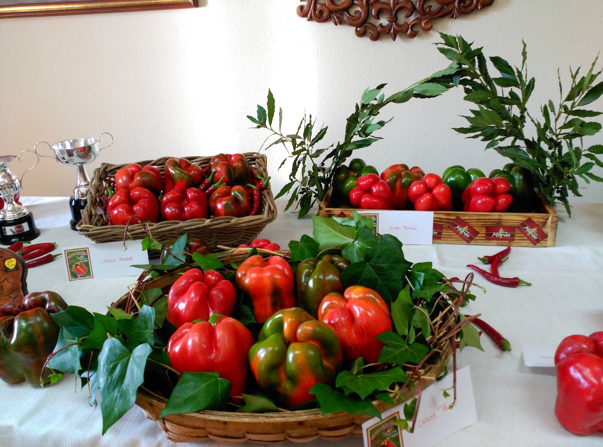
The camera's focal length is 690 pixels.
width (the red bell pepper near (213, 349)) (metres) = 0.10
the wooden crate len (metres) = 0.45
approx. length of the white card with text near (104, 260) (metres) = 0.15
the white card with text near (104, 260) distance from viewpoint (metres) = 1.23
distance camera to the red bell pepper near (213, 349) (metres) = 0.85
